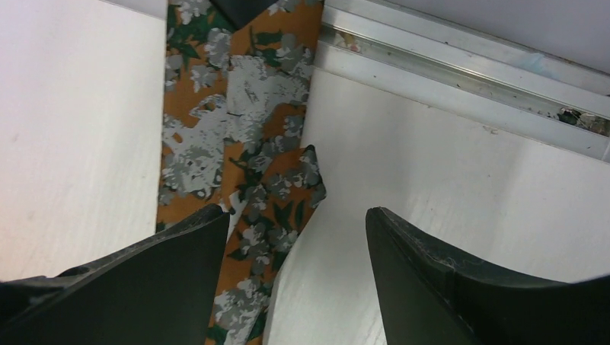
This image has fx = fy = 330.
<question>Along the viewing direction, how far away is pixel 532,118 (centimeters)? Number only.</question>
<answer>16.9</answer>
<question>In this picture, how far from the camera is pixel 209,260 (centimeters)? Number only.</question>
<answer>12.3</answer>
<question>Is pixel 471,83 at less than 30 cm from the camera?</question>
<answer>Yep.</answer>
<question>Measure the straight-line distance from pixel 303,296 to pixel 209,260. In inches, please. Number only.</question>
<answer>2.7</answer>
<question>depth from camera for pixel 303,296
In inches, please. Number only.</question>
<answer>6.8</answer>
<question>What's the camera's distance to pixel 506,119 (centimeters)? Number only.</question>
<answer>16.8</answer>
